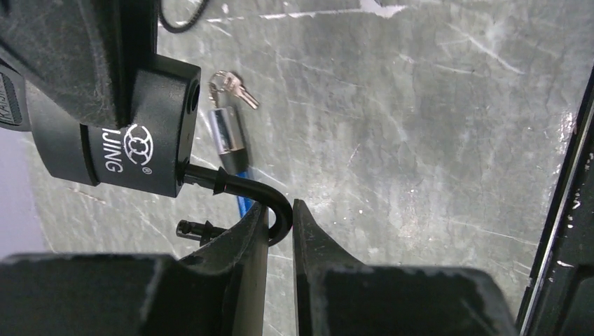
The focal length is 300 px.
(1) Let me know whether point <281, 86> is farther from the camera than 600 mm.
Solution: nope
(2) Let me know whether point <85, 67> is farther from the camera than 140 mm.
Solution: nope
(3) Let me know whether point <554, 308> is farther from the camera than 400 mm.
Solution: nope
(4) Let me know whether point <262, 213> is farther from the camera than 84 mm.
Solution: yep
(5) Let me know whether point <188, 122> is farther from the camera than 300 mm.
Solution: nope
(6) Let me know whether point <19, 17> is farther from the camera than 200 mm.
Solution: nope
